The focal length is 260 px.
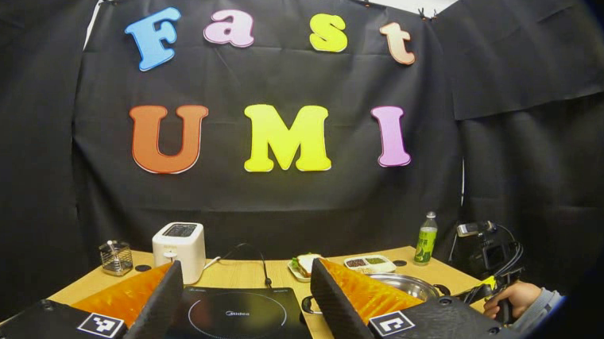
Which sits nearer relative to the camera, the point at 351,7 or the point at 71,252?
the point at 71,252

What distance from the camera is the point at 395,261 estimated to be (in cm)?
78.8

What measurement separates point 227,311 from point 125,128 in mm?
820

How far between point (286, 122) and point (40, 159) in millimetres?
966

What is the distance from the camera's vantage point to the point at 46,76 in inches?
20.75

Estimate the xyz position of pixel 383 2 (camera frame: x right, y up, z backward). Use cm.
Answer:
(59.3, 116.6, -122.9)

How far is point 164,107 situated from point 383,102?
91.4 cm

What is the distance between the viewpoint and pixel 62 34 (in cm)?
55.8

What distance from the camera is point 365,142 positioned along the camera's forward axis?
1009 millimetres

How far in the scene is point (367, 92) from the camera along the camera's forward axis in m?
1.031

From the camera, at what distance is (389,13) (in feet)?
3.641

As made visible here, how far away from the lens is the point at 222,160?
2.953ft

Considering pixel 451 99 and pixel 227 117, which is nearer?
pixel 227 117

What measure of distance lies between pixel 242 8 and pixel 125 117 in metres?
0.806

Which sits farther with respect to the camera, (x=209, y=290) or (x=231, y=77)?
(x=231, y=77)

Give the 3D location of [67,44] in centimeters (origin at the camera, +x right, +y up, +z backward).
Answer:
(-98.0, 61.6, -60.6)

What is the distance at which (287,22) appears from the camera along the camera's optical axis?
1.006 m
